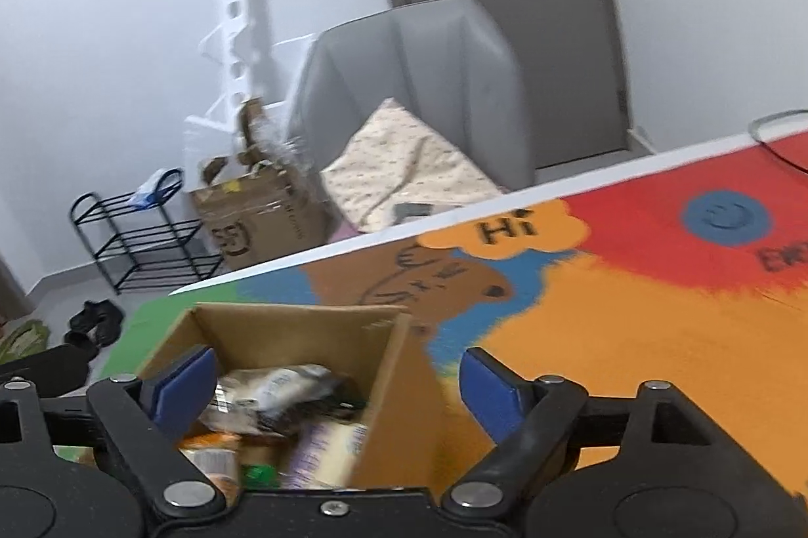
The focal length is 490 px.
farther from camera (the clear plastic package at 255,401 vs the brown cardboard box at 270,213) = brown cardboard box
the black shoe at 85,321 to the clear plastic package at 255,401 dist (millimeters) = 2094
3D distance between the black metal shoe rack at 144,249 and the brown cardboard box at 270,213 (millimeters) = 939
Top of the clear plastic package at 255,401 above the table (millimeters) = 83
